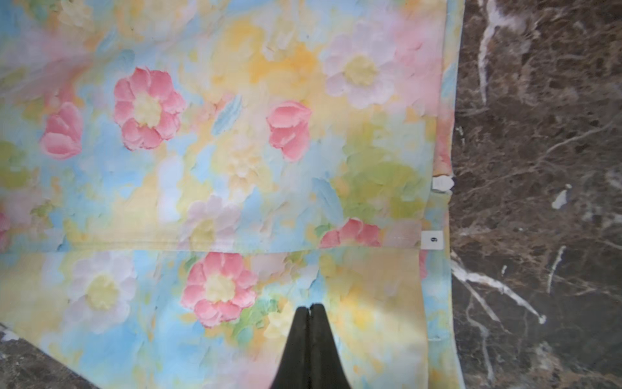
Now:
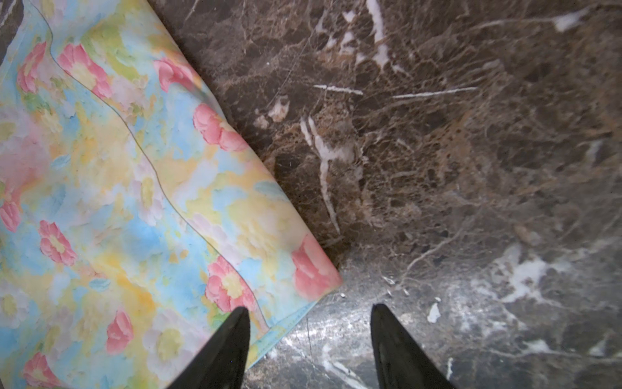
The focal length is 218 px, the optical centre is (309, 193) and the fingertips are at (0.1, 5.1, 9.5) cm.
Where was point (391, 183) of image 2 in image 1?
[556, 64]
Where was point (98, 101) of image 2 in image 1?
out of view
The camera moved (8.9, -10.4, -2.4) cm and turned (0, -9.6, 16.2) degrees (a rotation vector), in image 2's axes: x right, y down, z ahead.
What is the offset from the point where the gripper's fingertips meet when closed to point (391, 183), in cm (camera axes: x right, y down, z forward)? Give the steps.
Same point in image 1: (556, 64)
Lens distortion: small
Corrected for the turn = (556, 64) rotated by (0, 9.6, -16.2) degrees = (596, -50)
Parallax in y = -50 − 183 = -233 px
Pixels from centre = -50 − 193 = -243 px
Depth = (focal length × move down − pixels from centre × move ahead) ÷ parallax = (218 × (-10.4) − (-243) × (-2.4)) ÷ (-233) = (-2267.2 − 583.2) ÷ (-233) = -2850.4 ÷ (-233) = 12.2 cm
Right of the camera = (x − centre x) × depth ÷ focal length = (391 − 309) × 12.2 ÷ 218 = 4.6 cm
Down from the camera = (y − centre y) × depth ÷ focal length = (183 − 193) × 12.2 ÷ 218 = -0.6 cm
From the fingertips = (right, down, depth) − fingertips = (4.6, -0.6, 12.2) − (0.1, 5.1, 9.5) = (4.5, -5.7, 2.7) cm
Would the fingertips close on that exact spot? no
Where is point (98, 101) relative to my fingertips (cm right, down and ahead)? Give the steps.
Same point in image 1: out of view, so can't triangulate
Estimated depth ≈ 18.3 cm
Right of the camera ≈ -17.8 cm
Down from the camera ≈ -7.2 cm
From the fingertips = (right, down, depth) − fingertips = (-17.8, -7.2, 18.3) − (0.1, 5.1, 9.5) = (-17.9, -12.3, 8.8) cm
Would the fingertips close on that exact spot? no
